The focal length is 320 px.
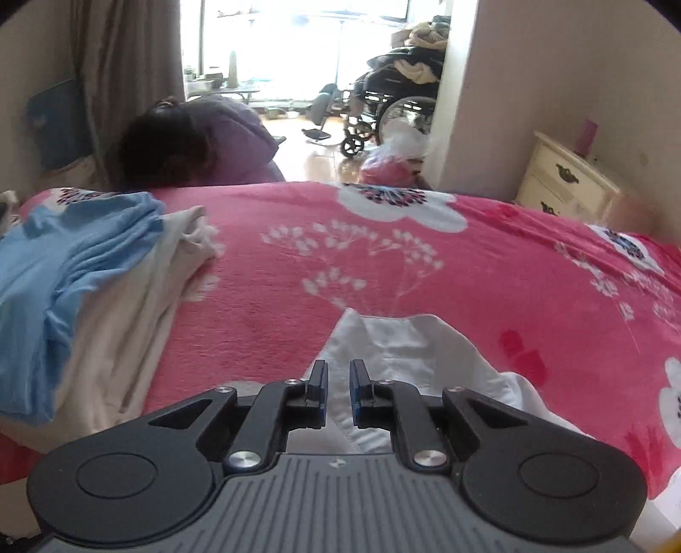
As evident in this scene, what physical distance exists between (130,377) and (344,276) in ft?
0.742

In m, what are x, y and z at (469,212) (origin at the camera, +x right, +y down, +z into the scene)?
(0.205, -0.128, 0.462)

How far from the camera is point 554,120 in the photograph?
1.032 m

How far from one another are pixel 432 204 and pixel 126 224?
414 mm

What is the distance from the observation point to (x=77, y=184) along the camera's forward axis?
1035 mm

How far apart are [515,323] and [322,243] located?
9.35 inches

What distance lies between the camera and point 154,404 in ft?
0.677

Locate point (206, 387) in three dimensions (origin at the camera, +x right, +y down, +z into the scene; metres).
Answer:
(-0.104, 0.074, 0.225)

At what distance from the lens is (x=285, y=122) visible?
2319 millimetres

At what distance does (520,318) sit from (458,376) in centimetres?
13.5

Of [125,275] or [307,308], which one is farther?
[307,308]

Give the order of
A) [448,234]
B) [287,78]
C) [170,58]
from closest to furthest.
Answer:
[448,234]
[170,58]
[287,78]

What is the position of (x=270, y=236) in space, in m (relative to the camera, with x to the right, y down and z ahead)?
(-0.082, -0.066, 0.364)

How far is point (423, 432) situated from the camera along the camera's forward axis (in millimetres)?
65

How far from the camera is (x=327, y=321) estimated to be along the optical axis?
11.16 inches

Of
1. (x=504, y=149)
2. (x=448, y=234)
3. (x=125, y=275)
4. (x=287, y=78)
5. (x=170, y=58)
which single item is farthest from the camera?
(x=287, y=78)

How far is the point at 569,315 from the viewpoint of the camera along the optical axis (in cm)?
32.6

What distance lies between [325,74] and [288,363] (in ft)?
9.172

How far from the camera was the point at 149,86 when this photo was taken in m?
0.918

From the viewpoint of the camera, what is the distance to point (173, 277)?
28.1cm

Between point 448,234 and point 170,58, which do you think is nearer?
point 448,234

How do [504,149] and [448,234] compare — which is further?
[504,149]

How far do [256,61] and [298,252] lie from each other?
267.5 cm
